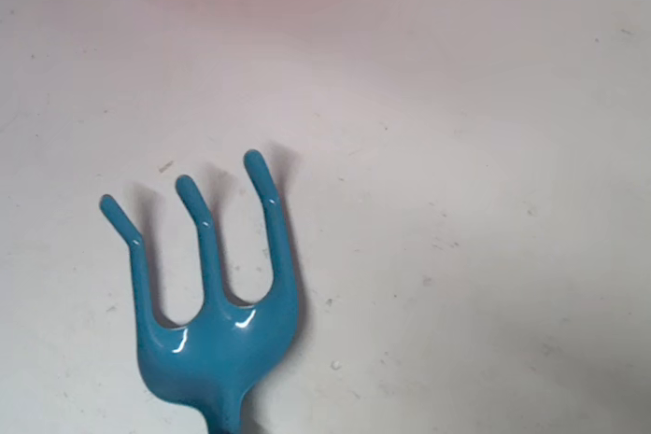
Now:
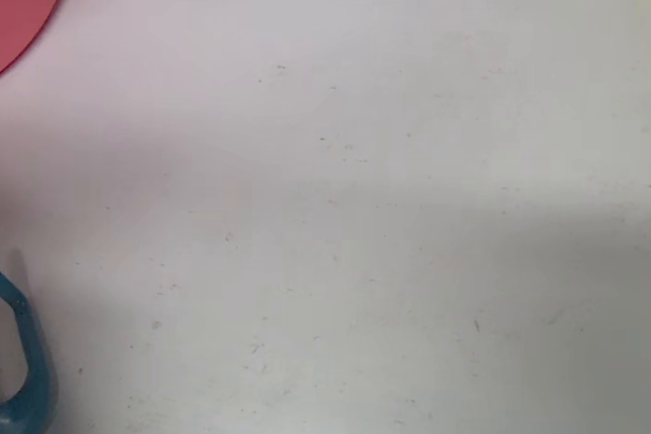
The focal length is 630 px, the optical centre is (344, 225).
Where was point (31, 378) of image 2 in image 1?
[275, 289]
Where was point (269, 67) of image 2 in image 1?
[612, 28]
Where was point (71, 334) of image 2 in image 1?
[323, 257]
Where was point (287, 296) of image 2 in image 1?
[598, 304]
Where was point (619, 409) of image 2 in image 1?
out of view
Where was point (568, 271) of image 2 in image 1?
out of view
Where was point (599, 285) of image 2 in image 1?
out of view
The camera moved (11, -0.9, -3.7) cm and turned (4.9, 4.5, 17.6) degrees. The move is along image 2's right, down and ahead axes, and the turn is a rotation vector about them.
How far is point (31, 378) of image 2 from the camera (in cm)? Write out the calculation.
Match in image 1: (275, 289)
Lens distortion: small, but non-square pixels can throw off triangulation
Depth by eye ≈ 29.4 cm
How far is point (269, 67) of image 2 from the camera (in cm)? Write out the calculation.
Match in image 1: (612, 28)
Lens distortion: small, but non-square pixels can throw off triangulation
Depth by eye ≈ 33.3 cm
